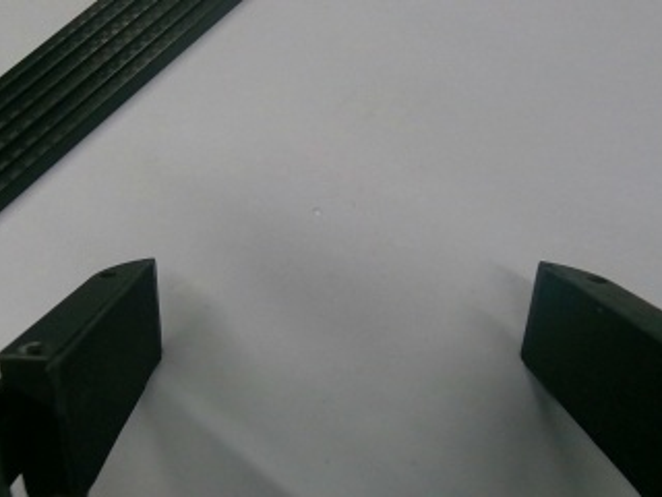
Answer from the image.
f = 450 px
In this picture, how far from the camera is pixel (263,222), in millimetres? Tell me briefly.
Pixel (263,222) lies at roughly 117 mm from the camera.
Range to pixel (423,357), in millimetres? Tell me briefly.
Pixel (423,357) sits 104 mm from the camera.
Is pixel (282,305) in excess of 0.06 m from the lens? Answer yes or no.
Yes
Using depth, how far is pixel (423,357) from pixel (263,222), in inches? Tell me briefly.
Pixel (263,222) lies at a distance from pixel (423,357) of about 2.0 in.
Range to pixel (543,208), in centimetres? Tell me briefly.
Pixel (543,208) sits 12.6 cm from the camera.
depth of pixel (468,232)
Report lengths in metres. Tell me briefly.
In camera coordinates, pixel (468,232) has a depth of 0.120 m.
